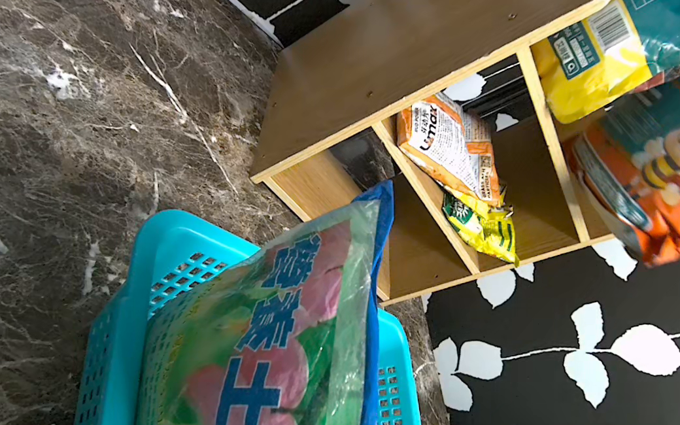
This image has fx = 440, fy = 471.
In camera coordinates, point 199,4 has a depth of 22 inches.
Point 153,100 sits 17 inches from the camera.
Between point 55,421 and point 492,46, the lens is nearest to point 55,421.
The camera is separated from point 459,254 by 24 inches.
